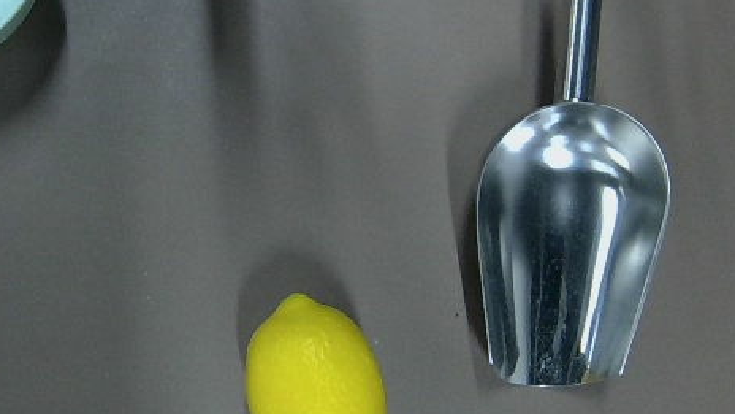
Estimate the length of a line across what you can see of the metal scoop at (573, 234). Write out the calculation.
True span ~ 19.4 cm
Endpoints: (573, 0), (573, 384)
Span in the image = 384 - 0 = 384 px
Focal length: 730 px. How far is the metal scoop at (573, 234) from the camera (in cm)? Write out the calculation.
Depth = focal length * true span / span in the image = 730 * 19.4 / 384 = 36.9 cm
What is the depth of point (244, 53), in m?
0.401
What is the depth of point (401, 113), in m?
0.402
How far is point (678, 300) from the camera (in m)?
0.398
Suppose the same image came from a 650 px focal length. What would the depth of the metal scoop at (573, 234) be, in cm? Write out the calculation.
Depth = focal length * true span / span in the image = 650 * 19.4 / 384 = 32.8 cm
